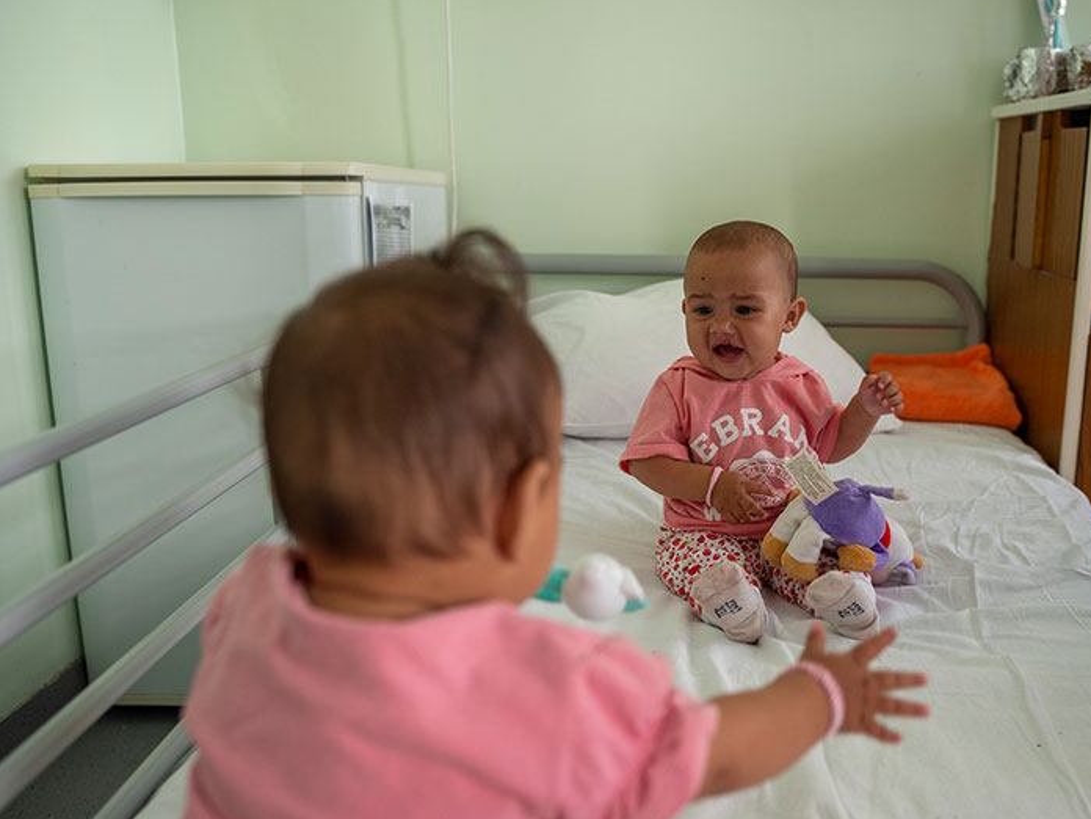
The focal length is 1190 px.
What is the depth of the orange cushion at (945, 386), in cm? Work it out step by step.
Endpoints: (869, 361), (1022, 421)
True span ≈ 35.0 cm
Span in the image = √((1022 - 869)² + (421 - 361)²) = 164 px
Distance = focal length · true span / span in the image = 1190 · 35.0 / 164 = 254.0 cm
